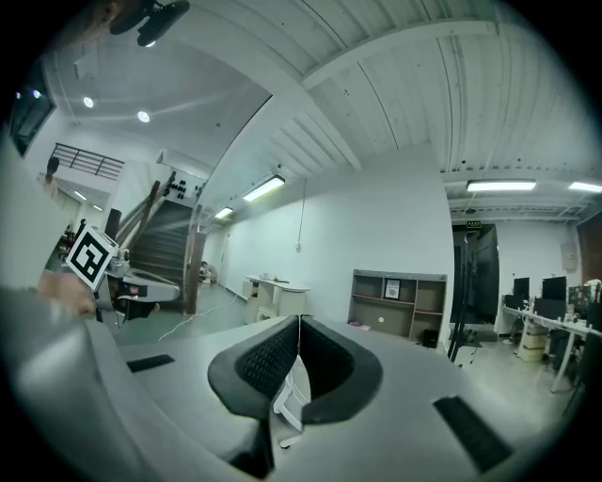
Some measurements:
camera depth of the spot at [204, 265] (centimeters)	441
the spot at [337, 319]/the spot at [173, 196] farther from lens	spot at [173, 196]
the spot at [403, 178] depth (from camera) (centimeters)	135
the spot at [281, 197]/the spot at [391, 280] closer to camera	spot at [391, 280]
